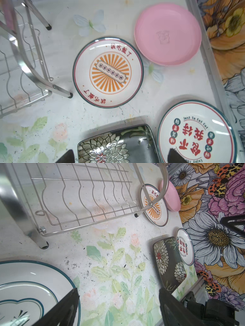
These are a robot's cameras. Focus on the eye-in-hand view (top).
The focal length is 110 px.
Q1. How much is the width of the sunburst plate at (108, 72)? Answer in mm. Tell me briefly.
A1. Somewhere near 198 millimeters.

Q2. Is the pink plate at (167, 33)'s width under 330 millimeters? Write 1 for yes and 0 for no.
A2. 1

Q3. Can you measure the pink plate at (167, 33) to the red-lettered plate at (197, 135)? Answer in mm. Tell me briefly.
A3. approx 296 millimeters

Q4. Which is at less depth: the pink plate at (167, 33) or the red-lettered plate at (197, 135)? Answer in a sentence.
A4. The nearer one is the red-lettered plate.

